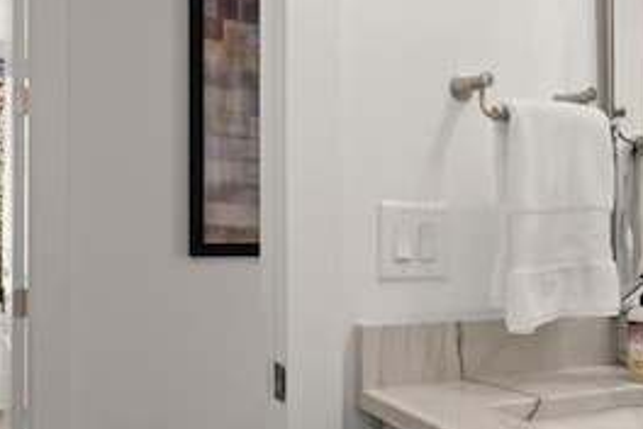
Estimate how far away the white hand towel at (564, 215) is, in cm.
122.8
